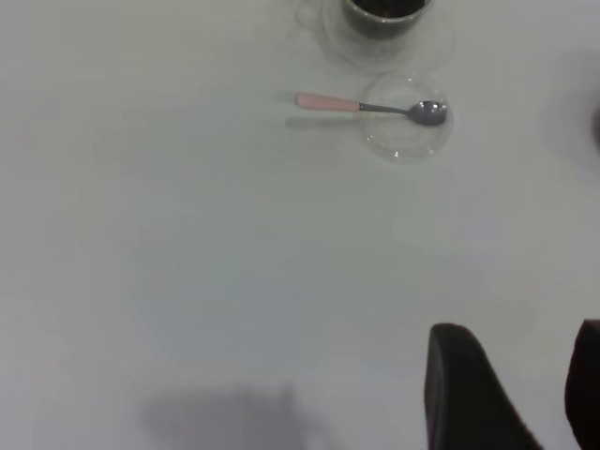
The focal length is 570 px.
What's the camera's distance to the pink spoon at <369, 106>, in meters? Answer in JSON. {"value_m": 0.525}
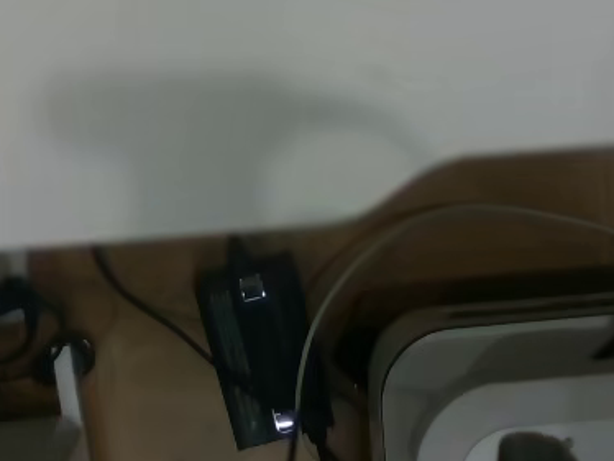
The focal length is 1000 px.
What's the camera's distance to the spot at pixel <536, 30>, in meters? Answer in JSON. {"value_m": 0.415}
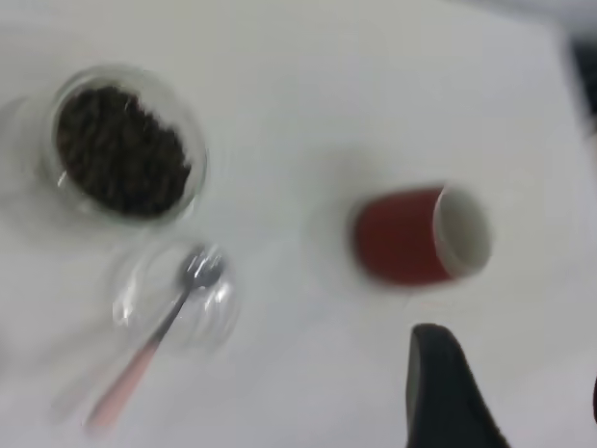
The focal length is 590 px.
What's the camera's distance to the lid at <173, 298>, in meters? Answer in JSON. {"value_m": 0.387}
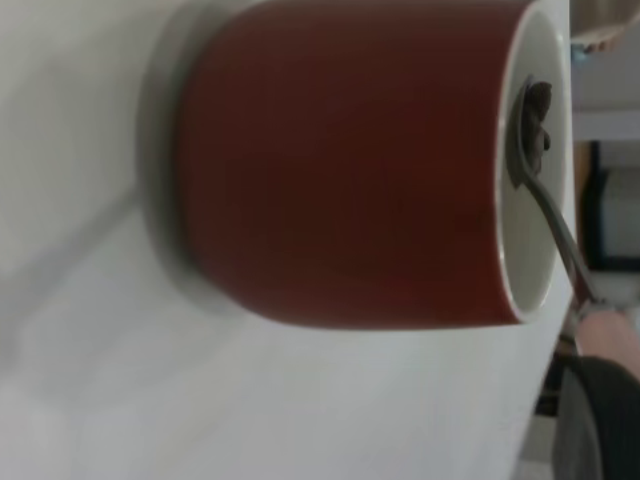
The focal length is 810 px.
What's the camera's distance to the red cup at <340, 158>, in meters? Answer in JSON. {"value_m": 0.182}
